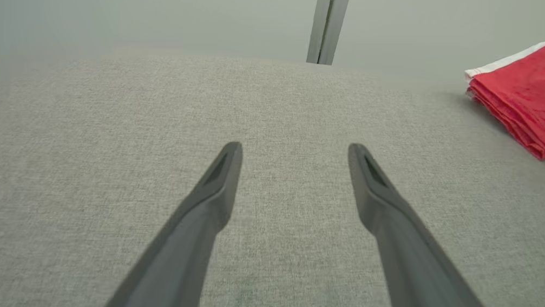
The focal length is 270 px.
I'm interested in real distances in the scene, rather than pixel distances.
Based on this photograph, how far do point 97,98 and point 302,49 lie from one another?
555mm

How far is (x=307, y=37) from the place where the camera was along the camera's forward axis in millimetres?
683

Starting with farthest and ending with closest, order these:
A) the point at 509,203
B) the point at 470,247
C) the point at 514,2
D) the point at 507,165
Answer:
the point at 514,2 → the point at 507,165 → the point at 509,203 → the point at 470,247

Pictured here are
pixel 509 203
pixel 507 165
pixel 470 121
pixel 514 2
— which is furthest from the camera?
pixel 514 2

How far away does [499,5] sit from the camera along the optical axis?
2.062 ft

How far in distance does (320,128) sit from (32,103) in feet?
0.957

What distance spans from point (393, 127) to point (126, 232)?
10.42 inches

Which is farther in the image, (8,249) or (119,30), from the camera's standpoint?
(119,30)

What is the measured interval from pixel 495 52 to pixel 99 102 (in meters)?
0.985

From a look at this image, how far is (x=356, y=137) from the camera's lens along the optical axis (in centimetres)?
26.5

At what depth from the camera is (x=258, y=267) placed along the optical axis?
0.168 metres

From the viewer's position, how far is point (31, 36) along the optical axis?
0.668 meters

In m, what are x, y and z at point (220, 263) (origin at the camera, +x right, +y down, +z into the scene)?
(-0.032, 0.067, 0.168)

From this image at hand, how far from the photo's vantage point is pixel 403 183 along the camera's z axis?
225 millimetres

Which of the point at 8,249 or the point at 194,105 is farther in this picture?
the point at 194,105

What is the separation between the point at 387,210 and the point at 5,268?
0.209 meters

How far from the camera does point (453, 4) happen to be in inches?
24.81

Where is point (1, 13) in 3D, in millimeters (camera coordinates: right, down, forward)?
(-674, -345, 628)

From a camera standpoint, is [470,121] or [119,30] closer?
[470,121]

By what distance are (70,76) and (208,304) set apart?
309 mm

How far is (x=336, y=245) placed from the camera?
7.16 inches

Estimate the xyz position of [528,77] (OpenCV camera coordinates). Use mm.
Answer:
(319, -93, 298)

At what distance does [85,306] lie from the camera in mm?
147
